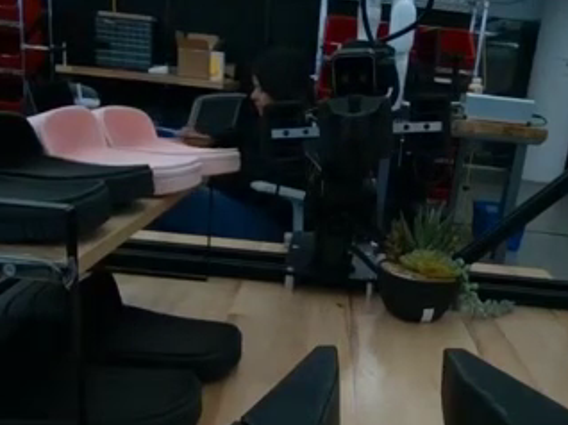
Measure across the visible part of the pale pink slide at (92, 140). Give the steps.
True span ≈ 15.8 cm
Edges: (33, 118), (200, 181)
Apparent span = sqrt((200 - 33)^2 + (181 - 118)^2) = 178 px
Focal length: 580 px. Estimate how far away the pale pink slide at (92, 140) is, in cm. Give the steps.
Distance from the camera = focal length * true span / apparent span = 580 * 15.8 / 178 = 51.5 cm
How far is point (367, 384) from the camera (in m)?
0.536
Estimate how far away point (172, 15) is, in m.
4.370
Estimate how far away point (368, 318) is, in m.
0.690
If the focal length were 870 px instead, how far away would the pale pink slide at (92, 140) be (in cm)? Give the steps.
Distance from the camera = focal length * true span / apparent span = 870 * 15.8 / 178 = 77.2 cm
